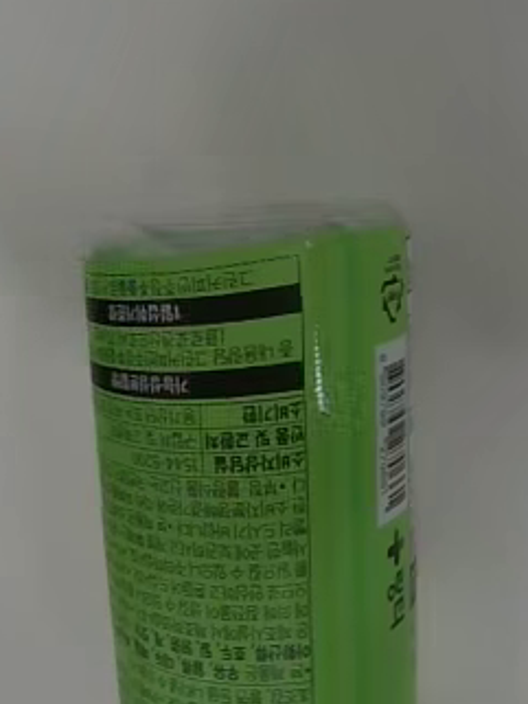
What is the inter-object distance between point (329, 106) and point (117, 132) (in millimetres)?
54

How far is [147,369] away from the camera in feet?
0.485

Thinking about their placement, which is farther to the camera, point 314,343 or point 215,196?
point 215,196

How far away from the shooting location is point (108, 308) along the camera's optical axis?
15.1 cm

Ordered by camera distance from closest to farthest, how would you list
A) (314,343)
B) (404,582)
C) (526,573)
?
(314,343) → (404,582) → (526,573)

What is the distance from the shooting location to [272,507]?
14.8 centimetres

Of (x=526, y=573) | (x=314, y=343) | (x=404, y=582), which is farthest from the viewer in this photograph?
(x=526, y=573)

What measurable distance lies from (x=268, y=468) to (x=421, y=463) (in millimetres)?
65

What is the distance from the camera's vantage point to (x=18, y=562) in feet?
0.815

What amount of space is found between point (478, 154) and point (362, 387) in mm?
64

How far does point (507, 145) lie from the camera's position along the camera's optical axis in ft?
0.589

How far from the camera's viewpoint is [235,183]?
202 mm

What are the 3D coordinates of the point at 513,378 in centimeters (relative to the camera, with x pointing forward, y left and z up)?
(19.0, -5.4, -0.6)

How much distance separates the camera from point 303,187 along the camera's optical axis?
19.6 cm

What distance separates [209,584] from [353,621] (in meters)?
0.027

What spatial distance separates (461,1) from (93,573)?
0.173m

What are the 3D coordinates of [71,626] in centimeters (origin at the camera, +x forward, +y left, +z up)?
(24.7, 5.4, -7.7)

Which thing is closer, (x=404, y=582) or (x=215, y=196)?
(x=404, y=582)

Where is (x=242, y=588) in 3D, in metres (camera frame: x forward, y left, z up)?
(0.151, 0.004, -0.041)

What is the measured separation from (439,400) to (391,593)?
50mm

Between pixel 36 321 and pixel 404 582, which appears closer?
pixel 404 582

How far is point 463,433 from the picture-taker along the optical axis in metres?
0.196

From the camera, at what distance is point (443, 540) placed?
0.203 metres
